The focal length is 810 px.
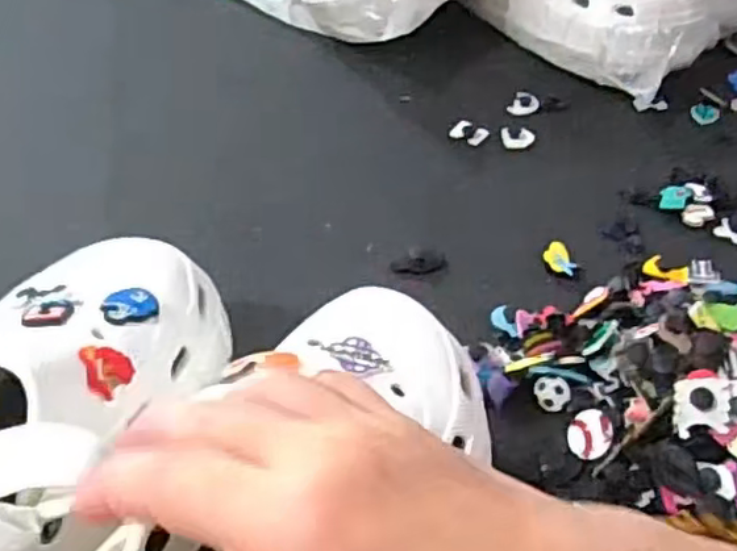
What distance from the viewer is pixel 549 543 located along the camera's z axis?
0.642ft

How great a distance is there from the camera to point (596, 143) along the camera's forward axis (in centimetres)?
63.1

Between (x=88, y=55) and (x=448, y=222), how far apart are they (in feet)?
1.200

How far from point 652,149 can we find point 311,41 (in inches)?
12.67

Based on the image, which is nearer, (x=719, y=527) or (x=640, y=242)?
(x=719, y=527)

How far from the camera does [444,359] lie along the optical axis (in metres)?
0.375

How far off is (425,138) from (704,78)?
266 millimetres

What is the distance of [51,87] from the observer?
0.692 m

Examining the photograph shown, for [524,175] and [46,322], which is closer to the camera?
[46,322]

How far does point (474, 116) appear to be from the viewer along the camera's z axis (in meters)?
0.666

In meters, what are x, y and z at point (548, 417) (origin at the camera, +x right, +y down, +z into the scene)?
(0.099, 0.078, 0.437)

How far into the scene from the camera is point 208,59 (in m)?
0.729

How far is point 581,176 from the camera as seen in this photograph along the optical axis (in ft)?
1.980

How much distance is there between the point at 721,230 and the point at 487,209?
0.166 m

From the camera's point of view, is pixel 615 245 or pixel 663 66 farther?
pixel 663 66

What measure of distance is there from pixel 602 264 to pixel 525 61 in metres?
0.268

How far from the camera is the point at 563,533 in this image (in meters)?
0.200

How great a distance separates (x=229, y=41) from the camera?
75.2cm

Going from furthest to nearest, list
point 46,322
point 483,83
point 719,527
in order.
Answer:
point 483,83
point 46,322
point 719,527

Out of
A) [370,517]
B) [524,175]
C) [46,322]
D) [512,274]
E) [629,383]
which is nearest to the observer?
[370,517]

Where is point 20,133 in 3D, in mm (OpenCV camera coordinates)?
(-262, -108, 649)

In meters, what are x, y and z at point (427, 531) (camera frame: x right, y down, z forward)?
(0.014, 0.059, 0.187)

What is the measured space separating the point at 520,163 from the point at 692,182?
0.130 m
